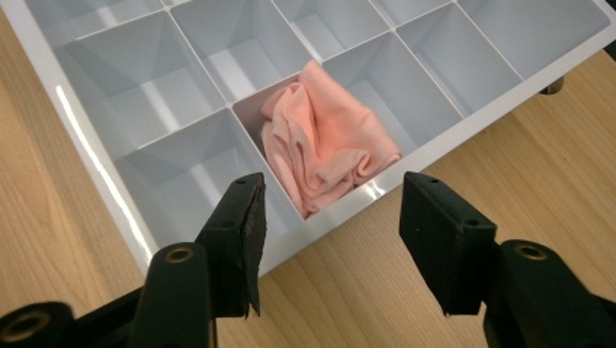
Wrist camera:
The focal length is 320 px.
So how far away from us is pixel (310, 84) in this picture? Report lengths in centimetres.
~18.5 cm
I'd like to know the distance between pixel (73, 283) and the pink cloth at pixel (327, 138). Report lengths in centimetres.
~16.9 cm
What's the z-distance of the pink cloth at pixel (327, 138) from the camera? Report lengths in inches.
~7.3 in
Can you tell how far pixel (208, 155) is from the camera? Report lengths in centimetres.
~20.8 cm
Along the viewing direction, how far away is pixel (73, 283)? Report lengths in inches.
~7.1 in
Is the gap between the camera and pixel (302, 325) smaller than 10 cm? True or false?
False
